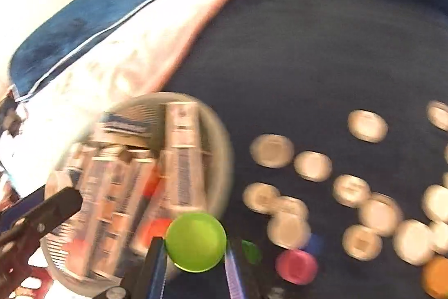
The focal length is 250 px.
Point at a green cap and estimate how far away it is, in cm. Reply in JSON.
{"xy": [195, 241], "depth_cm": 12.4}
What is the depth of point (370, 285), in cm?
17.7
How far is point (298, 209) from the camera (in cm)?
23.5
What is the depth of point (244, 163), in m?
0.294
